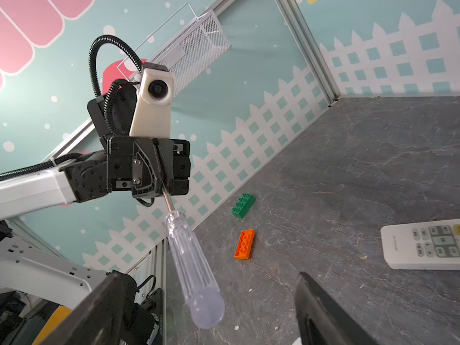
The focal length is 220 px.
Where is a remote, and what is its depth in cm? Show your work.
Position in the image: (431, 250)
Edge pixels: (454, 219), (454, 269)
Size in the image = 269 - 219 = 50 px
Real size ~ 5.6 cm
Distance = focal length * real size / size in the image = 220 * 5.6 / 50 = 24.6 cm
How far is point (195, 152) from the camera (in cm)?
71.9
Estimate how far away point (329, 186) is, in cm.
44.8
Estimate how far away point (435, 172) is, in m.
0.333
